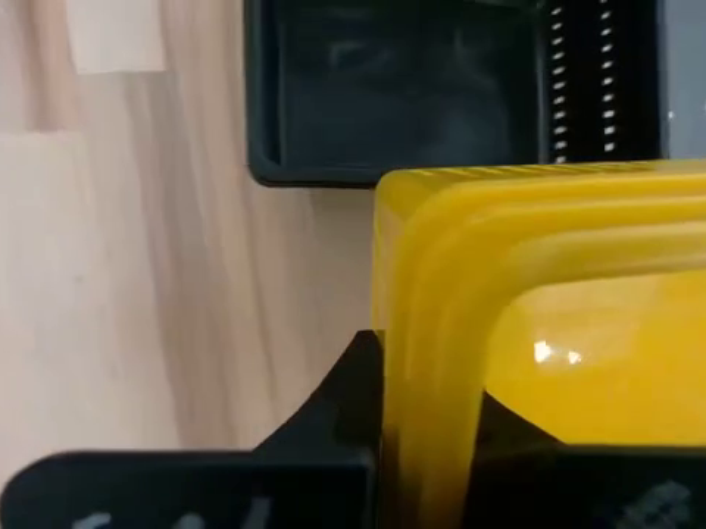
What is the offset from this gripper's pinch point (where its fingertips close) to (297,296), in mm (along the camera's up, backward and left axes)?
(2, -143, 37)

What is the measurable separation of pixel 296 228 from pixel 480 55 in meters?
0.128

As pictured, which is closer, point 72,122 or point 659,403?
point 659,403

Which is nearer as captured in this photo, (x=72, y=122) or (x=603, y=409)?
(x=603, y=409)

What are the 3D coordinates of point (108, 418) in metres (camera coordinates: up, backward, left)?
(-0.074, -0.223, 0.117)

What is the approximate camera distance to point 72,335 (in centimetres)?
21.9

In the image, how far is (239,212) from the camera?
0.800ft

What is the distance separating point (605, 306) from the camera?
132 millimetres

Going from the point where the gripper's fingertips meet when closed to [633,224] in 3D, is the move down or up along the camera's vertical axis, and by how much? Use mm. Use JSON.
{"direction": "up", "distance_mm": 24}

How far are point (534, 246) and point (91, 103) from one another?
0.236m

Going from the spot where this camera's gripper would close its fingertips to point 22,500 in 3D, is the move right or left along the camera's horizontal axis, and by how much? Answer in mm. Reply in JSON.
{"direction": "left", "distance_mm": 32}

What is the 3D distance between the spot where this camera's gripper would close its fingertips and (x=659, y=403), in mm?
91

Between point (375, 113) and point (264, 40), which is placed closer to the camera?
point (264, 40)

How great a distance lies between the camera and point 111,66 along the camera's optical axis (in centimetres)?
22.7

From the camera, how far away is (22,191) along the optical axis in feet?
0.704

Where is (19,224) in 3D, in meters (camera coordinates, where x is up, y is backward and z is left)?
(0.019, -0.214, 0.154)

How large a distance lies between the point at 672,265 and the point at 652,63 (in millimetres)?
173

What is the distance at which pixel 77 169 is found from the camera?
0.727 feet

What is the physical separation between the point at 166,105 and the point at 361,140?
9.9 centimetres

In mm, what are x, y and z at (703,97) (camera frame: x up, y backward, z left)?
(120, -346, -253)

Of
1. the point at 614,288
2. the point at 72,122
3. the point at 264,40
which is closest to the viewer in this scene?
the point at 614,288

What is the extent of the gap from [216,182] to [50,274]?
0.089m

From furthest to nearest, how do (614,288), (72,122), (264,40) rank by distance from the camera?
(72,122) > (264,40) > (614,288)

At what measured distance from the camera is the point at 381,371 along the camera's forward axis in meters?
0.082

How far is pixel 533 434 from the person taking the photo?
0.203 feet

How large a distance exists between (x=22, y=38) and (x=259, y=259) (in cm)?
15.0

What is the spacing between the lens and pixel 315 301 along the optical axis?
0.835 feet
